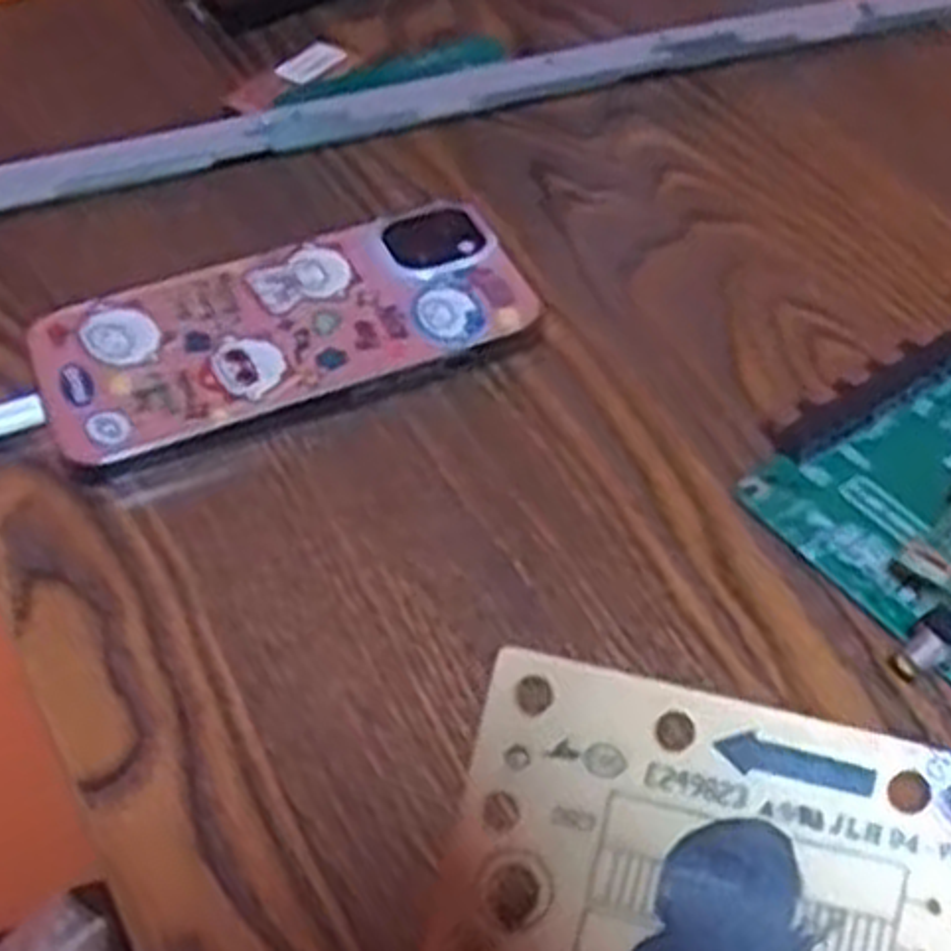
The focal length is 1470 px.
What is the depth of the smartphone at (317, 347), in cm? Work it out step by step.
Edges: (40, 402), (507, 252)
Real size across the view ≈ 14.9 cm
Size in the image = √((507 − 40)² + (402 − 252)²) = 490 px
Distance = focal length × real size / size in the image = 1470 × 14.9 / 490 = 44.7 cm
